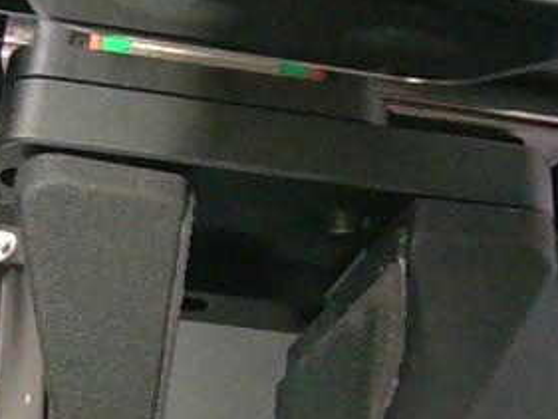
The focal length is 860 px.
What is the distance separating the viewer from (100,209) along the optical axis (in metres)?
0.101

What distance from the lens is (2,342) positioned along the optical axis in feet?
1.347

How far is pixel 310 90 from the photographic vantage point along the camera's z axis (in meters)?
0.111

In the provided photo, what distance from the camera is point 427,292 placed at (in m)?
0.109

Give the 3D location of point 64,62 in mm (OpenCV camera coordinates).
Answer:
(-26, -18, 104)

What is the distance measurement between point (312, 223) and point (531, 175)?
29 mm

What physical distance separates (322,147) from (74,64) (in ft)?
0.106

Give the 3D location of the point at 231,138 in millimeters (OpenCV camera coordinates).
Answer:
(-6, -9, 106)

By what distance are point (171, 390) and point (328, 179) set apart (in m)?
0.334

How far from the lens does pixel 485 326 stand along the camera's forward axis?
0.366 ft

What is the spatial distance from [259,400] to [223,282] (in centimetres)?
30.0

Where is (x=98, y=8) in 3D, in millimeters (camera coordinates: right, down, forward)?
(-17, -19, 81)

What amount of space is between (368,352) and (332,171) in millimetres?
25

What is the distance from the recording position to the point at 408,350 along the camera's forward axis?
0.110 metres

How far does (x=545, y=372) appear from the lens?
0.468 meters

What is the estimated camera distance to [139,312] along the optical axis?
103 mm

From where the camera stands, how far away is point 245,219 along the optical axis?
0.390 feet

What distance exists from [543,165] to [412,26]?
0.052 m
